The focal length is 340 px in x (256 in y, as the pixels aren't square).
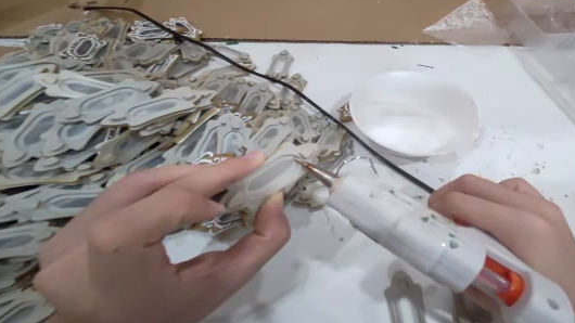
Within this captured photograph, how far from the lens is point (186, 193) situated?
0.133 metres

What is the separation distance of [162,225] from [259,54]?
1.008 ft

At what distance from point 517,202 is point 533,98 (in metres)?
0.248

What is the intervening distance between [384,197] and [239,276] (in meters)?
0.078

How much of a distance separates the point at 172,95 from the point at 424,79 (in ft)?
0.815

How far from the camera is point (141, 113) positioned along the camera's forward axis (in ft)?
0.799

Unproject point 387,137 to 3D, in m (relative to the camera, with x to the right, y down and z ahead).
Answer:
(0.085, -0.026, 0.288)

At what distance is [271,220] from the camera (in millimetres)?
179

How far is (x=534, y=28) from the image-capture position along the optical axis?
32.8cm

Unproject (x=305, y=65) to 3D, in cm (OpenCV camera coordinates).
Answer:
(1.7, -14.0, 36.6)

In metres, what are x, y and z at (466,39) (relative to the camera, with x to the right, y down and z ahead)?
(0.225, -0.203, 0.370)

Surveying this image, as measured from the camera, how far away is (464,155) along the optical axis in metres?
0.301

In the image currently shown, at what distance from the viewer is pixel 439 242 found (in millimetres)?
144

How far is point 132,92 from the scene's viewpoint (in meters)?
0.257

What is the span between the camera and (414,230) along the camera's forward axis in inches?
5.80

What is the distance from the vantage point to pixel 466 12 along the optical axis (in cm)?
36.1

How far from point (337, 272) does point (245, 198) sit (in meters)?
0.128

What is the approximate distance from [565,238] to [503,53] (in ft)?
1.068
